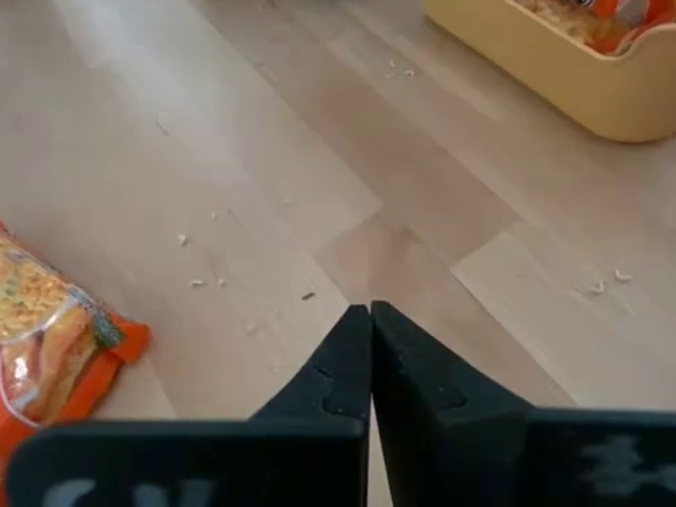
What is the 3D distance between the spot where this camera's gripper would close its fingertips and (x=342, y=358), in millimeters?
34

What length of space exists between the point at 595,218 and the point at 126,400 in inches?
9.41

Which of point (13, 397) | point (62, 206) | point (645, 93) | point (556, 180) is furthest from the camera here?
point (62, 206)

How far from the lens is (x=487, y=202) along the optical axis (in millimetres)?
238

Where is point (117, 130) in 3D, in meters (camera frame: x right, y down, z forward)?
(-0.147, -0.082, 0.299)

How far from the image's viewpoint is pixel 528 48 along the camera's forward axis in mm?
244

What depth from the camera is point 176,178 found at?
271 mm

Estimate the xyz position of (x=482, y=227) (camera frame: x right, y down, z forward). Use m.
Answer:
(0.072, -0.013, 0.231)

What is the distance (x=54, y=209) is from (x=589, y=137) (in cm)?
31.1

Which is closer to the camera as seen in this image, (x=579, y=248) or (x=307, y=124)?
(x=579, y=248)

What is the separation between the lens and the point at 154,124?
0.30 meters

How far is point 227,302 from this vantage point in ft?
0.74

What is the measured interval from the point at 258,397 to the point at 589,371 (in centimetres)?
14.0

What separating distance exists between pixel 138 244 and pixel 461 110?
200mm

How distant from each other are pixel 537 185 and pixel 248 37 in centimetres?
22.7

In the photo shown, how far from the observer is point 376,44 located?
30.9cm

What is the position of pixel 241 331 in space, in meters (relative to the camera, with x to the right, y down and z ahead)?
(-0.046, 0.037, 0.218)

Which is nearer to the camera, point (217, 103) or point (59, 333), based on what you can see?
point (59, 333)

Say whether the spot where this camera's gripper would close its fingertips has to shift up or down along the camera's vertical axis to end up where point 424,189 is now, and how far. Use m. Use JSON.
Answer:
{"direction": "up", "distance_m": 0.053}

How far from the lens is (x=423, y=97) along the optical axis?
0.28m

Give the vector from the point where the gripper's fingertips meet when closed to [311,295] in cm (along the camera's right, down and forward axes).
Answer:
(-1.9, 0.2, 11.3)

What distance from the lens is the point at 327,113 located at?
28.3 centimetres

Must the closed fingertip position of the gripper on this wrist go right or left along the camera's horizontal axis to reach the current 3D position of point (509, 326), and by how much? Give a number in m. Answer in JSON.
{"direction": "right", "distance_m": 0.069}

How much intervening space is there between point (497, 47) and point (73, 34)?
326 mm

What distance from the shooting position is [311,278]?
0.747 ft

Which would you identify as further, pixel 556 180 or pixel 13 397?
pixel 556 180

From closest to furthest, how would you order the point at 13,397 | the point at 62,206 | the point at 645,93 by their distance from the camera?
1. the point at 13,397
2. the point at 645,93
3. the point at 62,206
